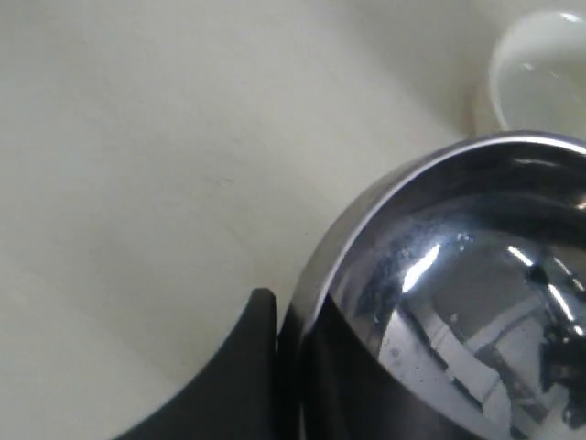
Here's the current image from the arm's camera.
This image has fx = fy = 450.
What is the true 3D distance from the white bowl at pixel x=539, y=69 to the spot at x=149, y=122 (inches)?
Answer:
11.7
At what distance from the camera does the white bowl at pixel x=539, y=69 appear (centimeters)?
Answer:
35.7
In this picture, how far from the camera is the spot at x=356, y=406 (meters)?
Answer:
0.067
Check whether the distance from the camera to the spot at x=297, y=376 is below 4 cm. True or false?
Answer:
False
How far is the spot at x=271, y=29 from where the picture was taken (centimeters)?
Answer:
31.3
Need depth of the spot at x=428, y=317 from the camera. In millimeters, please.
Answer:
147
